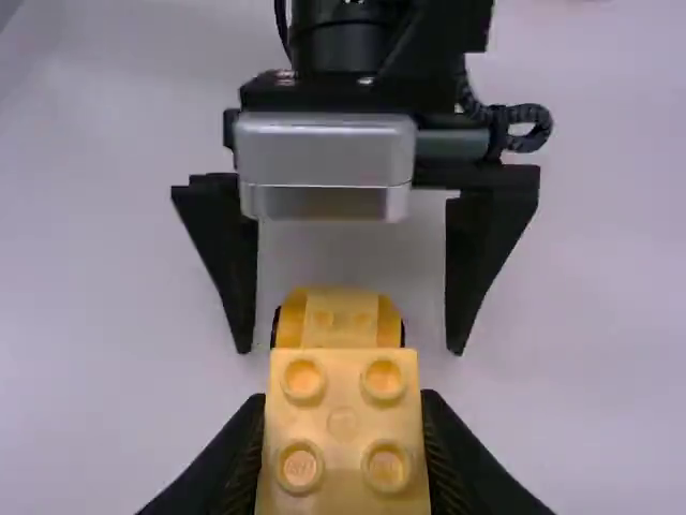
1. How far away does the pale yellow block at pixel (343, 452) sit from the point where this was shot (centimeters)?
about 8.1 cm
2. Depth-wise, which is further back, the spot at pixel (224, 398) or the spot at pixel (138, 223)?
the spot at pixel (138, 223)
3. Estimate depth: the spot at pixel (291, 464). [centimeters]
about 8.1 cm
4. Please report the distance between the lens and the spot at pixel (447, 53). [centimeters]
about 12.3 cm
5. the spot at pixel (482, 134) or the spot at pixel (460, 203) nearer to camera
the spot at pixel (482, 134)
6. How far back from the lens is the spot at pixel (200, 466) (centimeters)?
about 6.3 cm
